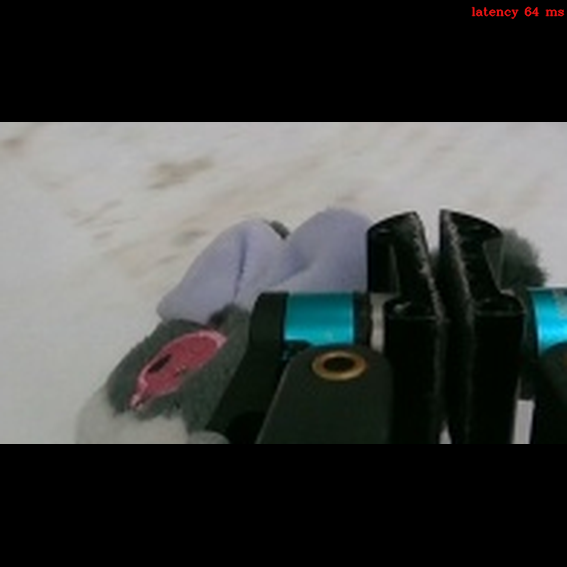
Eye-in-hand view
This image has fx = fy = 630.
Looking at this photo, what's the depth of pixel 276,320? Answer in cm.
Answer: approximately 9.3cm
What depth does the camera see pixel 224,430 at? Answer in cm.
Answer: approximately 7.8cm
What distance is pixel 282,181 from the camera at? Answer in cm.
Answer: approximately 20.8cm
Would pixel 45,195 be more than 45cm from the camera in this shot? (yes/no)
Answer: no
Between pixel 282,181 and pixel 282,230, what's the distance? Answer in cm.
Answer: approximately 2.3cm
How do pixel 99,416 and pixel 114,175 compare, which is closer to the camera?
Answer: pixel 99,416
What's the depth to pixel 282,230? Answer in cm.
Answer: approximately 19.3cm
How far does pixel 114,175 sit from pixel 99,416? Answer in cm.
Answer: approximately 9.4cm
